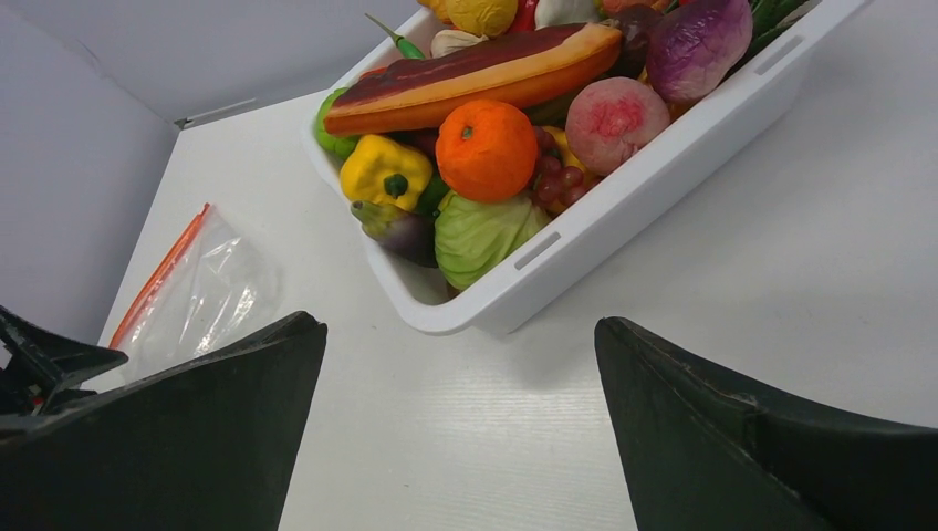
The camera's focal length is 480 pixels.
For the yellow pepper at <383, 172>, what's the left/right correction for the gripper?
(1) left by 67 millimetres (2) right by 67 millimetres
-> (1) left by 67 millimetres
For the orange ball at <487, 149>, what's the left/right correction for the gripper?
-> Right by 16 millimetres
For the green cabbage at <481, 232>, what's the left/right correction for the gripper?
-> Right by 14 millimetres
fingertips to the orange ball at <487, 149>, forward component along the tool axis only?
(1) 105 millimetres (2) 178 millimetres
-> (2) 178 millimetres
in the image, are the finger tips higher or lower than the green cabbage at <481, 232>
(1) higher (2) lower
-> (2) lower
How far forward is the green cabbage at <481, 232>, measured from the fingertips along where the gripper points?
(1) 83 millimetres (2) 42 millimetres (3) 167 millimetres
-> (3) 167 millimetres
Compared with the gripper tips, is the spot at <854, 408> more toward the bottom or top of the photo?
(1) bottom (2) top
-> (1) bottom
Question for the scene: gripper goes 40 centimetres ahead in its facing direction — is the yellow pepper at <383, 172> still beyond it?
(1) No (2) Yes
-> (1) No
